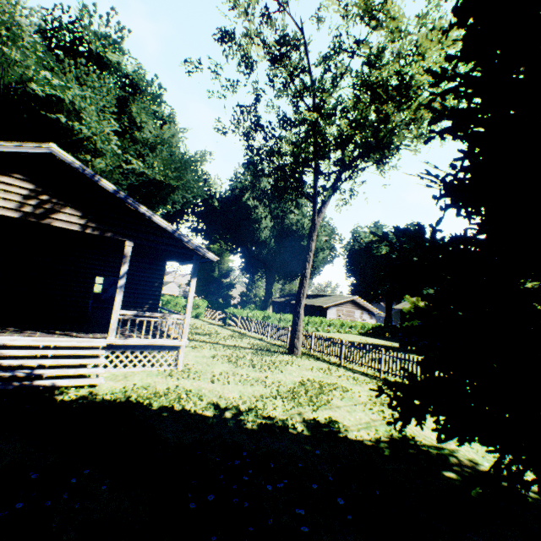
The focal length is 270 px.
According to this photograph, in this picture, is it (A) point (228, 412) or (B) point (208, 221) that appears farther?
(B) point (208, 221)

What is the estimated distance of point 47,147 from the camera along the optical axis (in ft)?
25.8

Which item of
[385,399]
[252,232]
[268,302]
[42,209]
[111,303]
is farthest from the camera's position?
[268,302]

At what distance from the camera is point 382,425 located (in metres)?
7.57

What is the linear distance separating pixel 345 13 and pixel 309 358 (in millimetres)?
17187

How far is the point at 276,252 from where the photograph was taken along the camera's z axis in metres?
44.1

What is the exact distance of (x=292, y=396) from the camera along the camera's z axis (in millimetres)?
8781

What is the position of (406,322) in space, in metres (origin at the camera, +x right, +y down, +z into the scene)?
(3.63, 1.39, 7.24)

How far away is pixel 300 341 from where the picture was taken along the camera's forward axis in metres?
16.7

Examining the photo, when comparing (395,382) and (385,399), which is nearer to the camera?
(395,382)

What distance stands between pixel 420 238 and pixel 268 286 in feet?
148

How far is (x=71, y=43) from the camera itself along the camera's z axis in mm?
24500

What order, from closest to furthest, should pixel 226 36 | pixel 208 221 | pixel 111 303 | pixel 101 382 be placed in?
pixel 101 382 → pixel 226 36 → pixel 111 303 → pixel 208 221

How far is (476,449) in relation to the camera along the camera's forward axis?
669 centimetres

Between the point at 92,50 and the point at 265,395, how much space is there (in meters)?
35.2

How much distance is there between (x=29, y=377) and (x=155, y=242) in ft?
17.8

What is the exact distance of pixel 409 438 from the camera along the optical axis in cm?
684

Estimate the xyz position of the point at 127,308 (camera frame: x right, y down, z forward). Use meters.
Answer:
(-7.35, 1.97, 13.88)

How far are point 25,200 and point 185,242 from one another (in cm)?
468

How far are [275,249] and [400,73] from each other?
1306 inches

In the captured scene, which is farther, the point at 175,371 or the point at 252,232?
the point at 252,232

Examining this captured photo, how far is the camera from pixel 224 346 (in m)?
16.3

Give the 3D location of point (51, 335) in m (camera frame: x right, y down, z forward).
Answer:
(-7.33, 2.17, 9.08)
